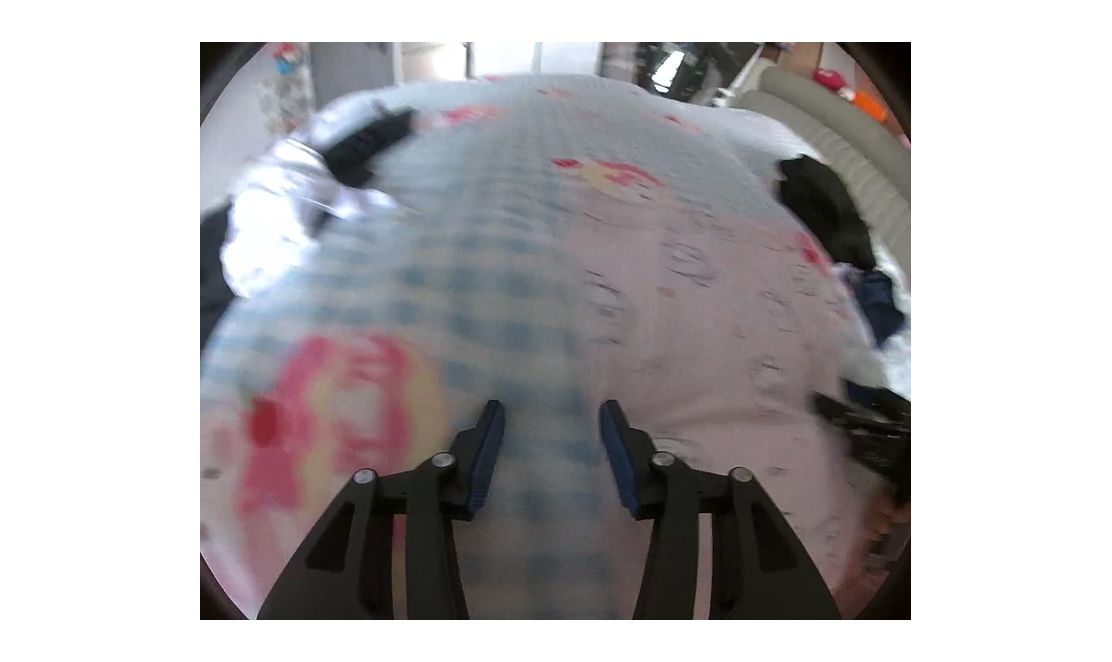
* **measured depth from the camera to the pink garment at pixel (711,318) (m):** 0.150
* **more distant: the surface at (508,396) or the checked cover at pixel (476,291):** checked cover at pixel (476,291)
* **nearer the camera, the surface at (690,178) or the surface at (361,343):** surface at (361,343)
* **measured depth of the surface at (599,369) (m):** 0.127
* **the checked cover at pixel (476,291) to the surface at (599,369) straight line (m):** 0.076
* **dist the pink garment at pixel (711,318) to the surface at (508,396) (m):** 0.129
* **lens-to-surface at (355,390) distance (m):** 0.103
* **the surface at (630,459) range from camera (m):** 0.080
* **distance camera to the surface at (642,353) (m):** 0.133
